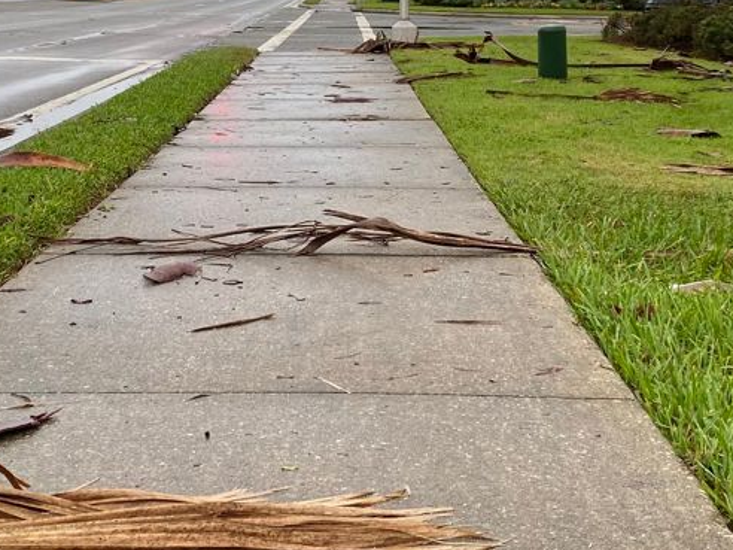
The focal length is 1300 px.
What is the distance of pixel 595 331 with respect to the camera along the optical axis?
413 cm

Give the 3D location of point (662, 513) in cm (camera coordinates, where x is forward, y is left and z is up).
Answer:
(277, -61, -49)

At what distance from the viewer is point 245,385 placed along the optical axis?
139 inches

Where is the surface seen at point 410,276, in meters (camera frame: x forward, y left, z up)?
(4.92, -0.16, 0.00)

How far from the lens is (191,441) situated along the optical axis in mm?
3071

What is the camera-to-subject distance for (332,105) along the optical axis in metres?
11.5

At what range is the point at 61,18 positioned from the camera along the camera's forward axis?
104 ft

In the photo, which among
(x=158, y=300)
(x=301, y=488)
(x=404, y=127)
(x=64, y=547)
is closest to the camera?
(x=64, y=547)

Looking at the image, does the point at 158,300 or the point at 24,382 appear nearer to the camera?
the point at 24,382

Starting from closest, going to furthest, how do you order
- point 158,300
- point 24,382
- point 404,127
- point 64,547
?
point 64,547, point 24,382, point 158,300, point 404,127

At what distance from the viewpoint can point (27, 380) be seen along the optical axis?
140 inches

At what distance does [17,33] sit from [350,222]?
1976cm

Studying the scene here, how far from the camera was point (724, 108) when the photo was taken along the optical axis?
10.9 m

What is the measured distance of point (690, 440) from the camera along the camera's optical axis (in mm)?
3146

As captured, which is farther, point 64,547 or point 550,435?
point 550,435

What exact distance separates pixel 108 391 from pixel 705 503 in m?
1.55

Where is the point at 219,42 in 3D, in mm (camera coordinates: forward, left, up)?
(22134, 2527, 3999)

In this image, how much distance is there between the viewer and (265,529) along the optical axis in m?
2.33

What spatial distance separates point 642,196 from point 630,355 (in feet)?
9.40

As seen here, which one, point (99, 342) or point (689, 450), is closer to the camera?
point (689, 450)

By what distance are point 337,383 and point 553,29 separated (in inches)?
423

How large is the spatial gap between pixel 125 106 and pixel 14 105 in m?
1.49

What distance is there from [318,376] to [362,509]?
1087 millimetres
